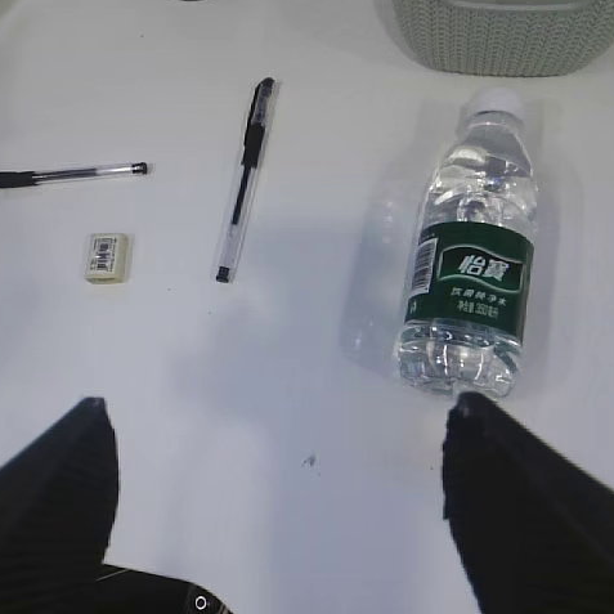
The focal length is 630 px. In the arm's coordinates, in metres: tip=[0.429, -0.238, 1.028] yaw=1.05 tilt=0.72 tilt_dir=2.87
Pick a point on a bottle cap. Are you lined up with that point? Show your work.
Bottle cap: pixel (492, 99)
Where the gripper would land, going straight down: (361, 437)
Gap right in the picture ~ 0.085 m
Gap up in the picture ~ 0.185 m
Picture right, in the arm's axes = (cos(yaw), sin(yaw)) = (cos(1.05), sin(1.05)) = (0.498, 0.867)
Picture up, in the arm's axes = (-sin(yaw), cos(yaw)) = (-0.867, 0.498)
Move = gap right * picture right + gap up * picture up = 0.085 * (0.498, 0.867) + 0.185 * (-0.867, 0.498) = (-0.118, 0.166) m
Target = tip + move = (0.429, -0.238) + (-0.118, 0.166) = (0.311, -0.072) m
Distance to move = sqrt((-0.118)**2 + 0.166**2) = 0.204 m
Lined up (within 0.02 m)? 0.204 >= 0.02, so no
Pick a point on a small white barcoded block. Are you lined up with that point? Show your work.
Small white barcoded block: pixel (106, 267)
Where the gripper would land, going straight down: (361, 437)
Gap right in the picture ~ -0.160 m
Gap up in the picture ~ 0.111 m
Picture right, in the arm's axes = (cos(yaw), sin(yaw)) = (cos(1.05), sin(1.05)) = (0.498, 0.867)
Picture up, in the arm's axes = (-sin(yaw), cos(yaw)) = (-0.867, 0.498)
Move = gap right * picture right + gap up * picture up = -0.160 * (0.498, 0.867) + 0.111 * (-0.867, 0.498) = (-0.176, -0.083) m
Target = tip + move = (0.429, -0.238) + (-0.176, -0.083) = (0.253, -0.321) m
Distance to move = sqrt((-0.176)**2 + (-0.083)**2) = 0.195 m
Lined up (within 0.02 m)? 0.195 >= 0.02, so no
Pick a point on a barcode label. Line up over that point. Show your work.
Barcode label: pixel (424, 263)
Where the gripper would land, going straight down: (361, 437)
Gap right in the picture ~ 0.039 m
Gap up in the picture ~ 0.088 m
Picture right, in the arm's axes = (cos(yaw), sin(yaw)) = (cos(1.05), sin(1.05)) = (0.498, 0.867)
Picture up, in the arm's axes = (-sin(yaw), cos(yaw)) = (-0.867, 0.498)
Move = gap right * picture right + gap up * picture up = 0.039 * (0.498, 0.867) + 0.088 * (-0.867, 0.498) = (-0.057, 0.078) m
Target = tip + move = (0.429, -0.238) + (-0.057, 0.078) = (0.372, -0.160) m
Distance to move = sqrt((-0.057)**2 + 0.078**2) = 0.097 m
Lined up before the move (within 0.02 m)? 0.097 >= 0.02, so no
